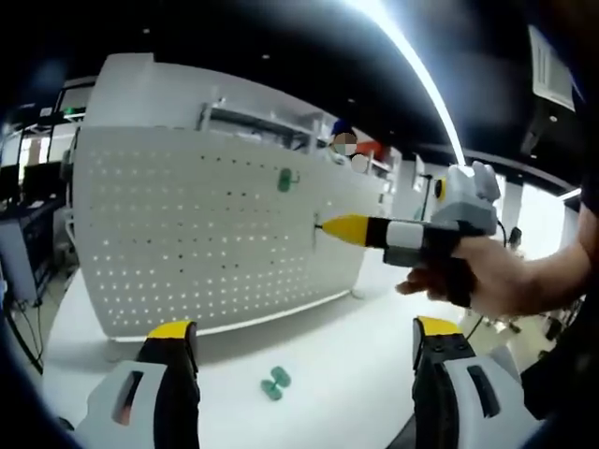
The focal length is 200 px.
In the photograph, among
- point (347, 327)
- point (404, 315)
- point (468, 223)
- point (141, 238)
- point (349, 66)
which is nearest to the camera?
point (468, 223)

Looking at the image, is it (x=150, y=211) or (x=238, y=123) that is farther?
(x=238, y=123)

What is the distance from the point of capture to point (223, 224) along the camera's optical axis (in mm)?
306

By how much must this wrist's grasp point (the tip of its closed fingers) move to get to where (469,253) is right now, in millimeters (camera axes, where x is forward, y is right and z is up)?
(6, 151, 28)

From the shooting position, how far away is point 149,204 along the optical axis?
22.1 centimetres

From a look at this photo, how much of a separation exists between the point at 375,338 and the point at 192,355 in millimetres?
458

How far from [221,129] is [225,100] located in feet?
1.741

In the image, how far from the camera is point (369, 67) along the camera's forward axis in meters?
1.933

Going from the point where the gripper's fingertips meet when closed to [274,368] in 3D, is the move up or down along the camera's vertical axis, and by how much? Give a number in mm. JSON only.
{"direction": "down", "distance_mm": 199}

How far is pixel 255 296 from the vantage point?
0.390 m

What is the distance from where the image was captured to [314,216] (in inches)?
16.84

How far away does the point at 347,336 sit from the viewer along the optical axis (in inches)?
16.27

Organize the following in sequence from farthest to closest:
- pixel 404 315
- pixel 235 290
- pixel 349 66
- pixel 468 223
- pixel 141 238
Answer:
pixel 349 66 → pixel 404 315 → pixel 235 290 → pixel 141 238 → pixel 468 223

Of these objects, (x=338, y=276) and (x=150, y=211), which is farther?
(x=338, y=276)

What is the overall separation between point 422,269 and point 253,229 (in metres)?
0.273

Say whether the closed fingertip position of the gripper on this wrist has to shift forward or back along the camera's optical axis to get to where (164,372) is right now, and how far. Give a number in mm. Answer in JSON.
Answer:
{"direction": "back", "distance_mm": 77}

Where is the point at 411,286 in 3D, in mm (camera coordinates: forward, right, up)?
(172, 108, -58)

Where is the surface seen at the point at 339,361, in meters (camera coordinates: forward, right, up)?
(0.332, 0.073, -0.266)

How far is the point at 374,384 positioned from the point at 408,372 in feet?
0.299

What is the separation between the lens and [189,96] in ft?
6.187

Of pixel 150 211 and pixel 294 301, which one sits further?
pixel 294 301

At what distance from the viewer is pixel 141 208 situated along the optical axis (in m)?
0.214

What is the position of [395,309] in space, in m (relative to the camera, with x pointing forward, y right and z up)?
(0.546, 0.292, -0.254)

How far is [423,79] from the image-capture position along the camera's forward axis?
1.424 metres

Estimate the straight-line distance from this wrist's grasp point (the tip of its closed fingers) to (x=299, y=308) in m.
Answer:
0.395

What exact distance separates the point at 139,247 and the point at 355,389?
427 millimetres

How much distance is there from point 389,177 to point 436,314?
180.39 inches
